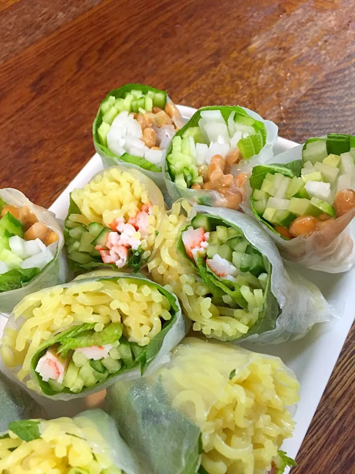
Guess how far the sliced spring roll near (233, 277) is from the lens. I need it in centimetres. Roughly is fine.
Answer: Close to 23 cm.
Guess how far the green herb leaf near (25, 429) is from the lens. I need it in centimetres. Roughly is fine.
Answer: Close to 21 cm.
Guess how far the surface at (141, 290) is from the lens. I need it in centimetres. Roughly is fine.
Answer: Close to 23 cm.
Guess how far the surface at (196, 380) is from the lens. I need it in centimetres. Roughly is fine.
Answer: Close to 23 cm.
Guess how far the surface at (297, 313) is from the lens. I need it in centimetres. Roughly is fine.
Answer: Close to 24 cm.
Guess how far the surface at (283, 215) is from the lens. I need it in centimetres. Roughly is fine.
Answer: Close to 24 cm.
